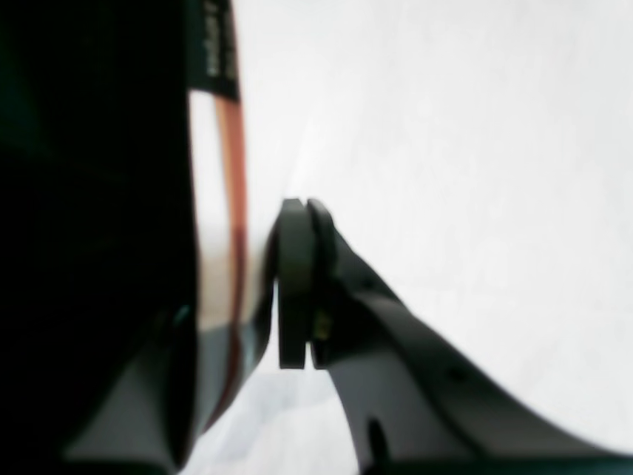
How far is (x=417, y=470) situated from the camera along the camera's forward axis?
0.040m

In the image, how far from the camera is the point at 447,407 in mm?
57

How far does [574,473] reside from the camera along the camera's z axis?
1.69 inches

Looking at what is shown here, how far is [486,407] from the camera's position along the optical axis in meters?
0.059

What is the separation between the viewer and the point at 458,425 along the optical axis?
0.054 m

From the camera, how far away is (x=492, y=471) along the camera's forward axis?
42 mm

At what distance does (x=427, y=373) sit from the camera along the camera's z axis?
6.4 cm

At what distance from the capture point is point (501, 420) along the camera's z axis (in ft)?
0.185
